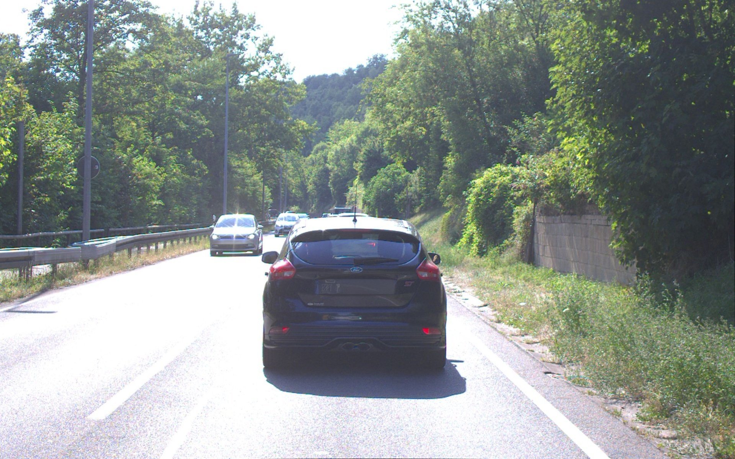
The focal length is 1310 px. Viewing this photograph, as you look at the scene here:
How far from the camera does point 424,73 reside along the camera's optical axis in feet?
192

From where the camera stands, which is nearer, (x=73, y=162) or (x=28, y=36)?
(x=73, y=162)

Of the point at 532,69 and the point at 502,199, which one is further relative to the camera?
the point at 532,69

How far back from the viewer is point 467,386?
11.6m

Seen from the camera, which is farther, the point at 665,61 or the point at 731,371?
the point at 665,61

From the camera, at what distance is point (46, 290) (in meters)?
23.9

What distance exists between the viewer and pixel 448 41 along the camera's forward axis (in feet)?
189

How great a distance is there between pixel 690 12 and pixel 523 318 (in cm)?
483

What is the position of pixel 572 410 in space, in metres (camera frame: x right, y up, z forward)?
(1.62, -1.44, 10.25)

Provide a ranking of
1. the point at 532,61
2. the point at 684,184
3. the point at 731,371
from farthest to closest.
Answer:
1. the point at 532,61
2. the point at 684,184
3. the point at 731,371

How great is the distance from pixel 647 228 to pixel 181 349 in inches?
292

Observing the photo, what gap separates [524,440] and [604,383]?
273 cm

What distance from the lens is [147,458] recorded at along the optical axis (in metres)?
8.00

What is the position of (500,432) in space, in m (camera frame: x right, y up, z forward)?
(0.95, -1.45, 9.20)

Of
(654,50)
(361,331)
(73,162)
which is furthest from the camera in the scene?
(73,162)

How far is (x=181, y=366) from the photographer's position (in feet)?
41.9

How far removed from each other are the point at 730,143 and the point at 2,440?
1124 cm

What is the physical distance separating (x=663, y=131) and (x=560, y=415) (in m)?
8.75

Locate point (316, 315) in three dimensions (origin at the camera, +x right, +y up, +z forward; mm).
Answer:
(-443, -812, 11822)

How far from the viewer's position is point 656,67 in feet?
60.8

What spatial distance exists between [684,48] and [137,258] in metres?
19.7

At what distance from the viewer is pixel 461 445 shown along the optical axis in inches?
340

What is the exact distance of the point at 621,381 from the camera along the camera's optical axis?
11.3 meters
